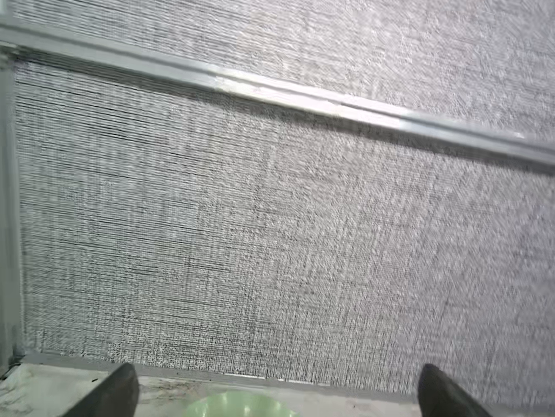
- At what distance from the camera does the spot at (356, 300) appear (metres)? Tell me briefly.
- Along the camera's viewing axis, the spot at (356, 300) is 0.533 metres out.
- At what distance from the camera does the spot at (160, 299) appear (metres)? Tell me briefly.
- Along the camera's viewing axis, the spot at (160, 299) is 0.500 metres out.
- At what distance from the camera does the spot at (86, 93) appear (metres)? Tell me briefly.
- Along the camera's viewing axis, the spot at (86, 93) is 0.414 metres out.
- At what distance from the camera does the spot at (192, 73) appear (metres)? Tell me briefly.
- Along the camera's viewing axis, the spot at (192, 73) is 0.391 metres out.
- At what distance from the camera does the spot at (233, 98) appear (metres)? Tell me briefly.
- Along the camera's viewing axis, the spot at (233, 98) is 0.435 metres out.
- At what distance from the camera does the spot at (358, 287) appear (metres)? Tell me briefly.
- Along the camera's viewing axis, the spot at (358, 287) is 0.528 metres out.
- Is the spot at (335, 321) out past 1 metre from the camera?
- no
